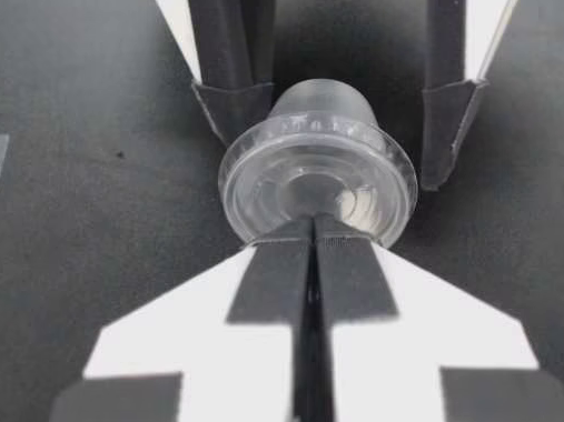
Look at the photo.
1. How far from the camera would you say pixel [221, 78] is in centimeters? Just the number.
15.6
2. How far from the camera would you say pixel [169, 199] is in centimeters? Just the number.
19.5
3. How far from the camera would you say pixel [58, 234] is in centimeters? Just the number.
19.2
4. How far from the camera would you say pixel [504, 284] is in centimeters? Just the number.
17.7
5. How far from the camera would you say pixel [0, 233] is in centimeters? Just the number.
19.4
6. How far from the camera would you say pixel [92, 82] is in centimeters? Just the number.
21.4
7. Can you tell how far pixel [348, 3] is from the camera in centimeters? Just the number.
22.0
